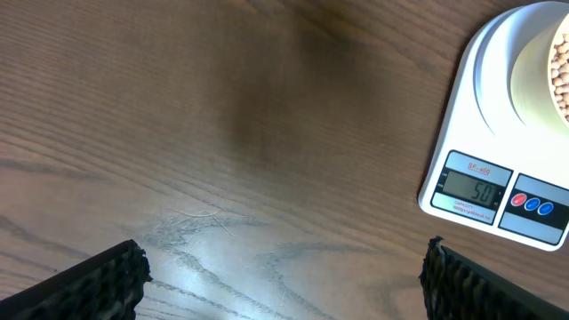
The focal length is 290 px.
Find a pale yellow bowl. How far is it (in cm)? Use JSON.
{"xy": [538, 111], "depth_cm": 23.0}
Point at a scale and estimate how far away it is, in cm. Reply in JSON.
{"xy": [494, 189], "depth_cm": 26.6}
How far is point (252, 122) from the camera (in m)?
0.26
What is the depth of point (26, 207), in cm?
23.9
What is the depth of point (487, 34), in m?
0.26
